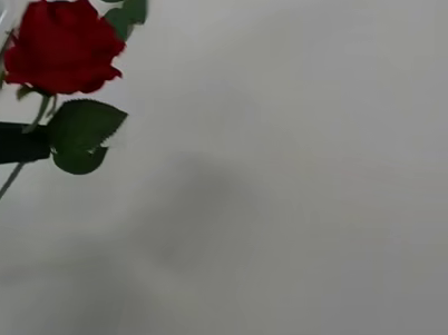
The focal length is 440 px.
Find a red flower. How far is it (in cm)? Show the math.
Pixel: (49, 46)
Endpoints: (14, 41), (120, 51)
Apparent size = √((120 - 14)² + (51 - 41)²) = 106 px
True size ≈ 7.3 cm
Depth = focal length · true size / apparent size = 440 · 7.3 / 106 = 30.3 cm
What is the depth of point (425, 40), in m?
0.32
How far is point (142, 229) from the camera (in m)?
0.40
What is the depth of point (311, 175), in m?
0.33
